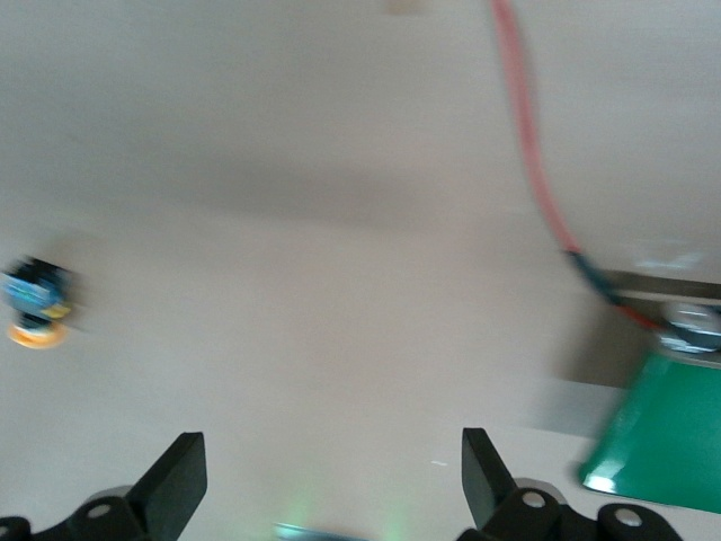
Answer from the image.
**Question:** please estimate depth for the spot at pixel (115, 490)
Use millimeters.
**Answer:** 604 millimeters.

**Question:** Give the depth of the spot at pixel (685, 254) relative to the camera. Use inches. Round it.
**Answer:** 12 inches.

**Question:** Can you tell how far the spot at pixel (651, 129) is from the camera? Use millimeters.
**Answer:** 259 millimeters.

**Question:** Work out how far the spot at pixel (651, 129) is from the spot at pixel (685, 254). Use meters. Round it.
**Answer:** 0.10 meters.

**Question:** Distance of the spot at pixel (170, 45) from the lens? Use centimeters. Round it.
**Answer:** 27 centimeters.

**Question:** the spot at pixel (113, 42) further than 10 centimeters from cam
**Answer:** Yes.

